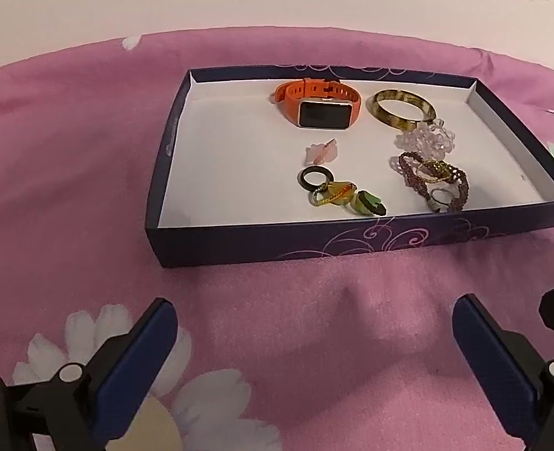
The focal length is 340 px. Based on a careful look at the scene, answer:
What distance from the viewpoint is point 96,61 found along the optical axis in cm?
31.6

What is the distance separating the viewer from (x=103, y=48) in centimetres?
31.4

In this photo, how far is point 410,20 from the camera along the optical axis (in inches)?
12.95

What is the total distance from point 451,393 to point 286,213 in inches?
5.40

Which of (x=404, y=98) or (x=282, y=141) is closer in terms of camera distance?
(x=282, y=141)

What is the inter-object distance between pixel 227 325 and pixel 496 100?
1.039ft

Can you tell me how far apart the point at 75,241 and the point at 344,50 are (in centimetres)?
32.2

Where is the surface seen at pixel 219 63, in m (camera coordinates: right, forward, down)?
(-0.065, 0.336, -0.172)

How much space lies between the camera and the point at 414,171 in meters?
0.236

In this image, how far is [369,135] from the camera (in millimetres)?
263

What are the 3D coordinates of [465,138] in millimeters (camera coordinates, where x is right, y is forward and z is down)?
(169, 269, -77)

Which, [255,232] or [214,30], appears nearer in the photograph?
[255,232]

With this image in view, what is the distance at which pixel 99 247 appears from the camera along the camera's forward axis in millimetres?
188

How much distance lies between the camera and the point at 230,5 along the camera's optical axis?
313 millimetres

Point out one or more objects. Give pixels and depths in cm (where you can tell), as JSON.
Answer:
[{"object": "dark blue shallow box", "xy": [366, 242], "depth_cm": 17.9}, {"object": "purple bead bracelet", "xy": [433, 181]}, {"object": "clear bead bracelet", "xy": [428, 139]}, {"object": "brown bangle", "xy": [402, 108]}, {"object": "pink ring", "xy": [322, 151]}, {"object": "orange watch", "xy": [319, 109], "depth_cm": 25.4}]

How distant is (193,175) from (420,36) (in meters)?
0.322

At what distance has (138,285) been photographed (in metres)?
0.172

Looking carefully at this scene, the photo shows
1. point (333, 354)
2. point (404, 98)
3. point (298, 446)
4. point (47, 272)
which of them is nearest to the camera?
point (298, 446)
